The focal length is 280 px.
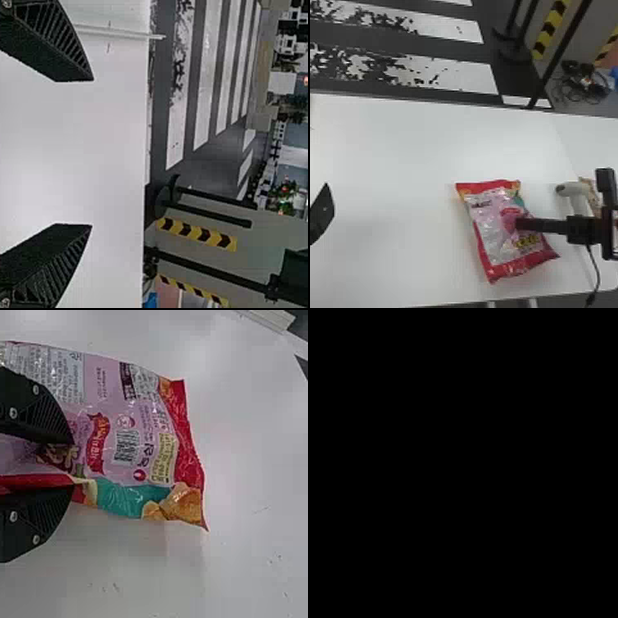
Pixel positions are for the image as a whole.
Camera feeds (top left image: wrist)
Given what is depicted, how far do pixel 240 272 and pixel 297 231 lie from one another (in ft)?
2.31

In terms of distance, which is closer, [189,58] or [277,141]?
[189,58]

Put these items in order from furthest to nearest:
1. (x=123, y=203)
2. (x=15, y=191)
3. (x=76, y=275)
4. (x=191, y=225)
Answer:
1. (x=191, y=225)
2. (x=123, y=203)
3. (x=76, y=275)
4. (x=15, y=191)

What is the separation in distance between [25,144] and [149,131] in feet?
6.25

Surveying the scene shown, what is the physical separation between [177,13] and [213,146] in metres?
2.25

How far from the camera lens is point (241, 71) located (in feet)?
16.03

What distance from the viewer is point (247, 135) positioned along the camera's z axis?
6804mm

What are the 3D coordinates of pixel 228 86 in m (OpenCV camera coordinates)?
(1.191, -1.071, 4.291)

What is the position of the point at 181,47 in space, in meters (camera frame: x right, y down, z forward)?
(0.255, -0.967, 2.517)

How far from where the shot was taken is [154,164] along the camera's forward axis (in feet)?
8.17

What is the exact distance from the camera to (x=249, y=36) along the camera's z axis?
4.90 meters

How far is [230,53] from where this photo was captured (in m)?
3.96

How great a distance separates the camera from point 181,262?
1769mm

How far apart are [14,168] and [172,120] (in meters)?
2.30

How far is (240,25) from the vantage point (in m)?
4.19

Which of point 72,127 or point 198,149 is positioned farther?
point 198,149

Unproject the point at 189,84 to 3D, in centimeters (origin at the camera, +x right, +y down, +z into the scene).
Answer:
(36.5, -71.7, 282.2)

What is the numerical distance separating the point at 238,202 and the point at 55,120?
8.453 ft

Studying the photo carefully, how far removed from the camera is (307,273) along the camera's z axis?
1.50 m

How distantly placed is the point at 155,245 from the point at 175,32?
79.74 inches

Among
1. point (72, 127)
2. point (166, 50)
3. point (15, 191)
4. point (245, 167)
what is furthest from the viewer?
point (245, 167)

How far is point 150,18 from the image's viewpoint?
1.98m

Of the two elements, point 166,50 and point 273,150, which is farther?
point 273,150
